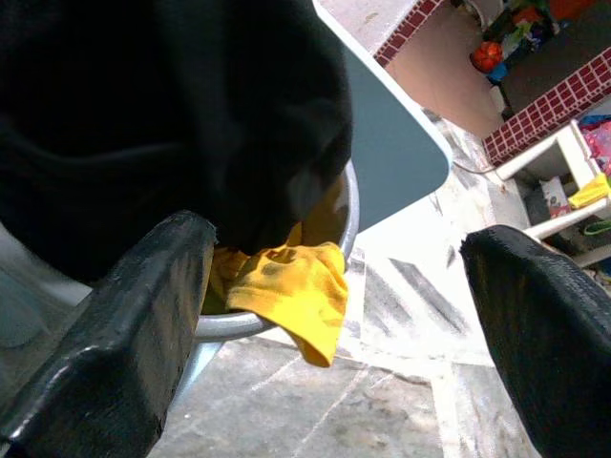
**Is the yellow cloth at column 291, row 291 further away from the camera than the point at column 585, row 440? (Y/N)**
Y

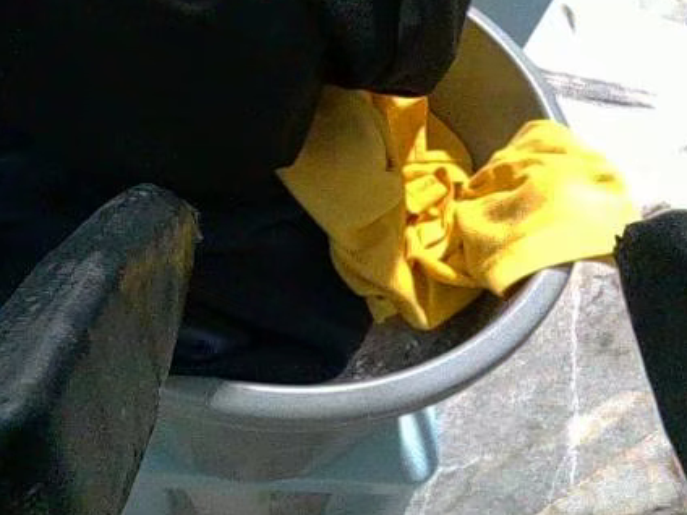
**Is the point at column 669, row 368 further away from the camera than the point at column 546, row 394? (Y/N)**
N

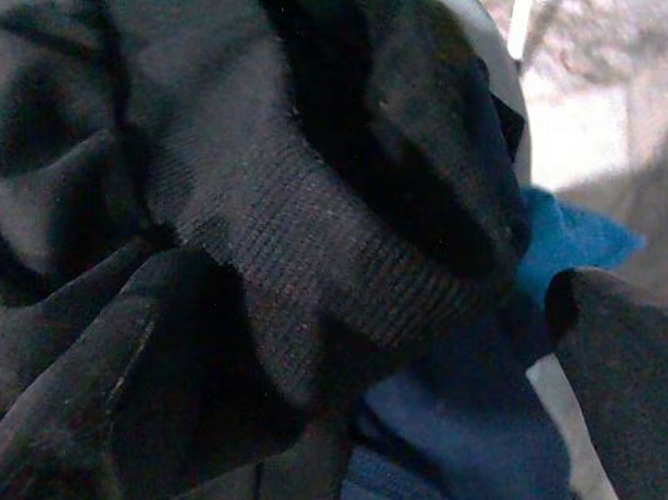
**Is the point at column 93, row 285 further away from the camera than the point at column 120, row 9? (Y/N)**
N

